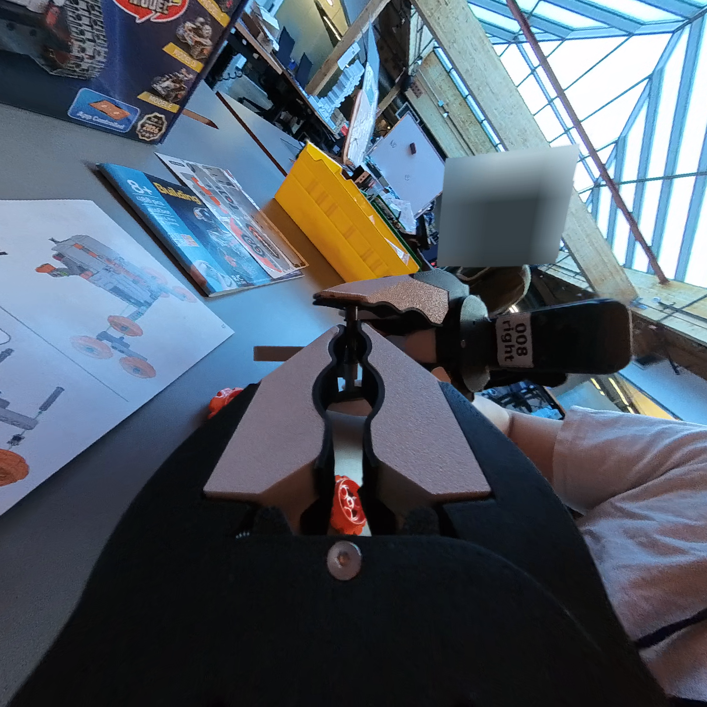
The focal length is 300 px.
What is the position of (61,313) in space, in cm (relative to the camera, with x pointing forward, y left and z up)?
(14.4, 14.1, 1.9)

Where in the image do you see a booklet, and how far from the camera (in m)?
(199, 229), 0.272 m

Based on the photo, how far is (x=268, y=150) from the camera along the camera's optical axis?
0.70 meters

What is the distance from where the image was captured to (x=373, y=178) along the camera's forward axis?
1214 mm

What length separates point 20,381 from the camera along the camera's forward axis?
0.12 meters

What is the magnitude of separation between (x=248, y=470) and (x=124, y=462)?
0.10m

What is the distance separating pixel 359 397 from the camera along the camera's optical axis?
0.15m

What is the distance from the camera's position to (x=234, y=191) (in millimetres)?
390

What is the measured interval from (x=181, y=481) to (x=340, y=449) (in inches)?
7.69

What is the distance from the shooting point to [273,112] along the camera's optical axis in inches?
147.46

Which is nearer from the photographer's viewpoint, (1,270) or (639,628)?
(1,270)

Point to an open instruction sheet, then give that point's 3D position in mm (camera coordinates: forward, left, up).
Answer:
(95,325), at (153, 133, 15)

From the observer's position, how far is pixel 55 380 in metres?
0.12

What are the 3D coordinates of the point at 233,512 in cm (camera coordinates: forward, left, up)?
(6.1, 2.5, -3.3)

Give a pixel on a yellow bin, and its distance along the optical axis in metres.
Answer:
[344, 222], 0.491 metres

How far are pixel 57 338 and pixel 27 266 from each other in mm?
44

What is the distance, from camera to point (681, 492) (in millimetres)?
278

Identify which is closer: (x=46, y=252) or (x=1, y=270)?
(x=1, y=270)

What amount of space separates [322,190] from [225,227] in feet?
0.73

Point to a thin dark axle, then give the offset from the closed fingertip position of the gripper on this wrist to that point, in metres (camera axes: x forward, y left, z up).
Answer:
(350, 367), offset (-0.010, 0.001, -0.021)

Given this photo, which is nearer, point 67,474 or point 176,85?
point 67,474
